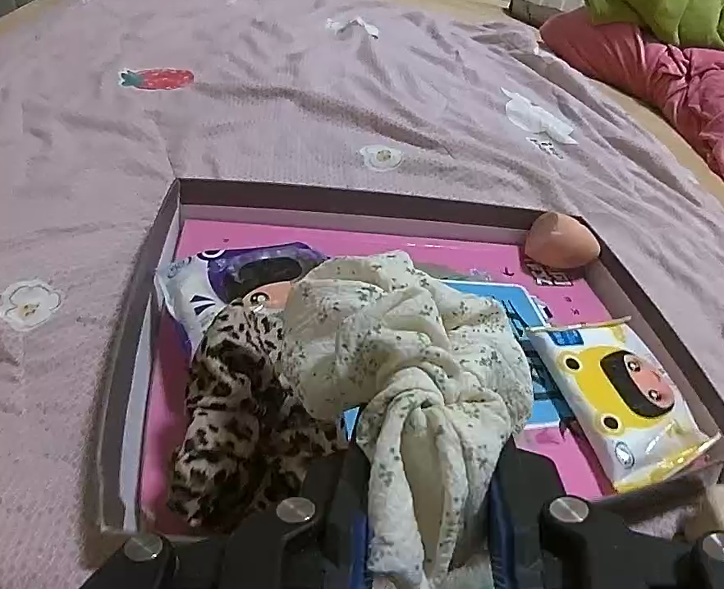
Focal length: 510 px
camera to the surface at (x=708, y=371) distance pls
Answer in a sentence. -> The surface at (x=708, y=371) has a depth from the camera of 297 millimeters.
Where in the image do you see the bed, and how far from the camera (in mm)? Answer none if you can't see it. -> (x=29, y=167), 300 millimeters
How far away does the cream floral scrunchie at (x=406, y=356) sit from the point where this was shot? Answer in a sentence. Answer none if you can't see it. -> The cream floral scrunchie at (x=406, y=356) is at a depth of 105 millimeters.
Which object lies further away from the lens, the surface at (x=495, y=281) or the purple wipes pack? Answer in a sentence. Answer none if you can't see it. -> From the camera's viewpoint, the farther of the surface at (x=495, y=281) and the purple wipes pack is the surface at (x=495, y=281).
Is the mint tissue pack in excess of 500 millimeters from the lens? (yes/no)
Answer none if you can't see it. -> none
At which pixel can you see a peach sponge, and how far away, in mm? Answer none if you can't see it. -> (x=564, y=238), 330 millimeters
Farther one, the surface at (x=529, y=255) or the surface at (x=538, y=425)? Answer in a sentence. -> Between the surface at (x=529, y=255) and the surface at (x=538, y=425), the greater distance from the camera belongs to the surface at (x=529, y=255).
